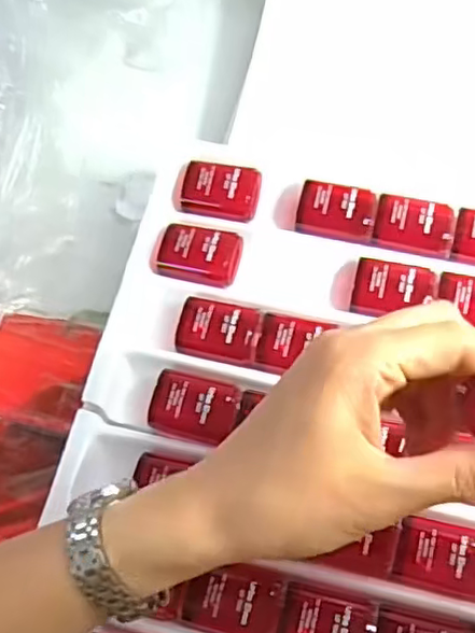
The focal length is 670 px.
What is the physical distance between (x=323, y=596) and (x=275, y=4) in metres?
0.39

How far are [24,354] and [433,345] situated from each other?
0.31m

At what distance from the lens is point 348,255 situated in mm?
369

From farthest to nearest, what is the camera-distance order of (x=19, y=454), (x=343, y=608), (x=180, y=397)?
(x=19, y=454) > (x=180, y=397) > (x=343, y=608)

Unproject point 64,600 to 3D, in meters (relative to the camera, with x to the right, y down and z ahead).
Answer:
(-0.060, 0.099, 0.229)

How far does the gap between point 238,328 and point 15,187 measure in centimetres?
19.4

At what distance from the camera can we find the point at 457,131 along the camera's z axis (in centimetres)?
46.3

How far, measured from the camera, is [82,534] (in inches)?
8.70

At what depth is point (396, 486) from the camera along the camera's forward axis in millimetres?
204

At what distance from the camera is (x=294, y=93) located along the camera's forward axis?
467mm

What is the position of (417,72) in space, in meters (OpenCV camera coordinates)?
(0.127, -0.171, 0.475)

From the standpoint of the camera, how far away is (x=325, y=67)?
0.47 metres

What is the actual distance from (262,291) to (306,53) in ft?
0.65

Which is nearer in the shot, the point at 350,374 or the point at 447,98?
the point at 350,374

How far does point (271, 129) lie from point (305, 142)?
2.4cm

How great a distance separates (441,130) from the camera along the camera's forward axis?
1.526ft

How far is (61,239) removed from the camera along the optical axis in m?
0.46

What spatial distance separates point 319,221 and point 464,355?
166mm

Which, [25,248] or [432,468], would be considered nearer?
[432,468]

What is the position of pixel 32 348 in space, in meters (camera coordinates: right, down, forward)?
(-0.134, 0.022, 0.448)

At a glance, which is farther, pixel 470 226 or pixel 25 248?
pixel 25 248

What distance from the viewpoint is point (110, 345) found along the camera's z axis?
35.5 cm

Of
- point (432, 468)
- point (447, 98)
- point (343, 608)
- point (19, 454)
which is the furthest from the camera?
point (447, 98)
